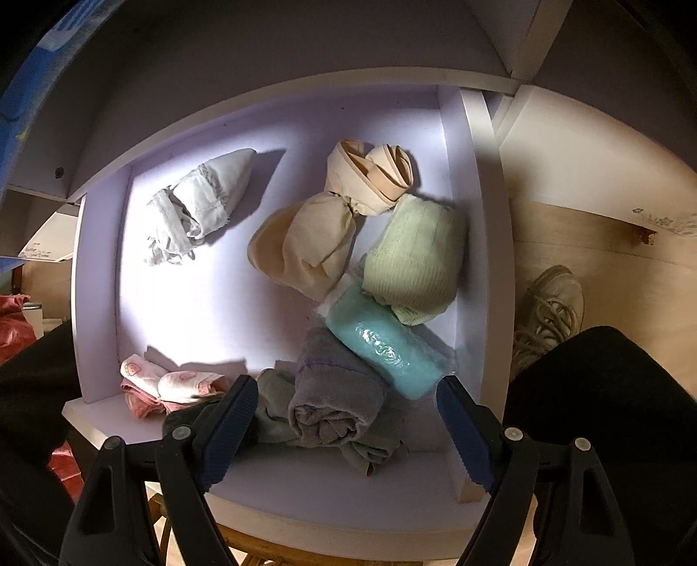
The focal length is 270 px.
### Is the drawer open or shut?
The drawer is open.

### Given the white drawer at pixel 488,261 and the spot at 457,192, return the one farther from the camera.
spot at 457,192

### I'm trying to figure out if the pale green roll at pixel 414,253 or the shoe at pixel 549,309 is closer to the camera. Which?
pale green roll

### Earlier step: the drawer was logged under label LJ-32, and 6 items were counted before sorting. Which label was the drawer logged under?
LJ-32

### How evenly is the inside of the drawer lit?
It is lit unevenly, with a bright glare on the left and centre and darker areas near the edges.

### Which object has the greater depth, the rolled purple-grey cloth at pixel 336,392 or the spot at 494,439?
rolled purple-grey cloth at pixel 336,392

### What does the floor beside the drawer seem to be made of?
It seems to be made of wood or a wood-look material.

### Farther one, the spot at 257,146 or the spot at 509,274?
spot at 257,146

